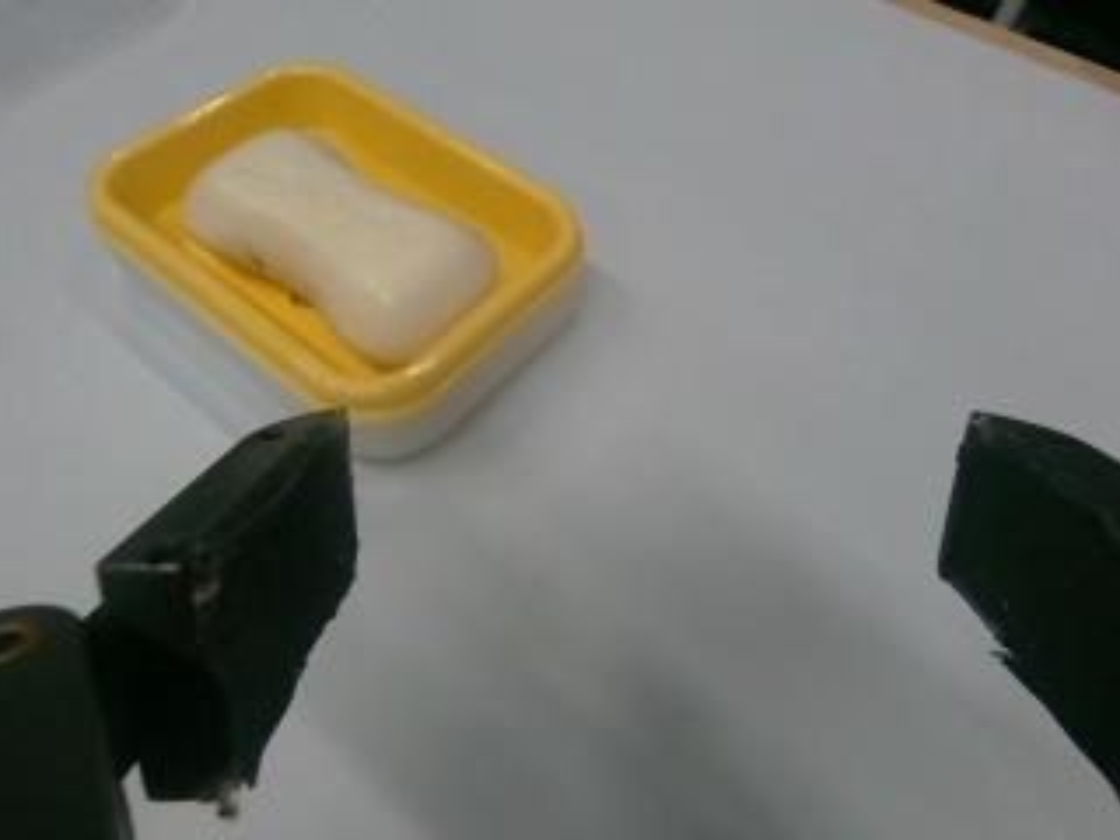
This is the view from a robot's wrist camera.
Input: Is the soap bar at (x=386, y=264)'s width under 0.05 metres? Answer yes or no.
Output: Yes
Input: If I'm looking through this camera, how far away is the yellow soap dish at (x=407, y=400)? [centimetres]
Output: 18.5
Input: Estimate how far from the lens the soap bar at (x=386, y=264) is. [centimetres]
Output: 19.9
